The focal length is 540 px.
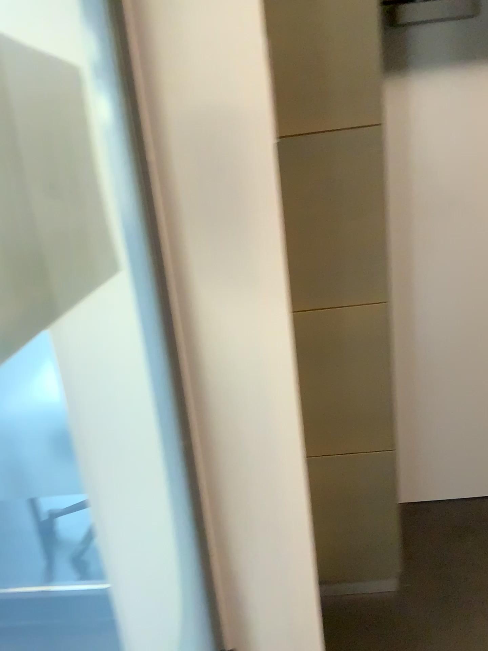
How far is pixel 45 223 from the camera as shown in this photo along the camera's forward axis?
75 centimetres

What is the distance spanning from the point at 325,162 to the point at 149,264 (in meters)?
0.66

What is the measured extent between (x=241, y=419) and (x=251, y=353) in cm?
17

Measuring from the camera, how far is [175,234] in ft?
3.86

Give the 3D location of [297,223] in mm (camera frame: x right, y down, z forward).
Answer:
(155, -268, 1539)

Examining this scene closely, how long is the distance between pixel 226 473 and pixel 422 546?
1.20 metres

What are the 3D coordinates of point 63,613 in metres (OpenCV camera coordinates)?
(-0.64, 1.06, 1.95)

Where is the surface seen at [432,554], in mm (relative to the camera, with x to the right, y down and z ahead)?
(731, 911, 2092)

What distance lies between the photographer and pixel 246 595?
146cm

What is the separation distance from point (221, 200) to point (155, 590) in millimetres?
748

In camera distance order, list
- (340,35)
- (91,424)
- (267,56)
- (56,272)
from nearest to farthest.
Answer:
(56,272) → (91,424) → (267,56) → (340,35)

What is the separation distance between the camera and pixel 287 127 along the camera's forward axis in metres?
1.41

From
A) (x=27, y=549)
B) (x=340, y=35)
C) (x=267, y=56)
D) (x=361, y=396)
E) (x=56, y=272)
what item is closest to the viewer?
(x=56, y=272)

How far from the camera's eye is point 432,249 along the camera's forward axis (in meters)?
2.10

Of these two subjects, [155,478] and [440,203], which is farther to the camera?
[440,203]

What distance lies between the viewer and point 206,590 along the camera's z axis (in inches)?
58.3

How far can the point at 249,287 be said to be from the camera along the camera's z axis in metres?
1.21

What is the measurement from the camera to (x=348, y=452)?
5.85 feet

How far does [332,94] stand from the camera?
1482mm

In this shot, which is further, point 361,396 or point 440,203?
point 440,203

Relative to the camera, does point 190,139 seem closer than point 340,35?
Yes

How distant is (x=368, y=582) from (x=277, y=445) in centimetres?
95

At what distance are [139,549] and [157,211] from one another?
2.29 ft
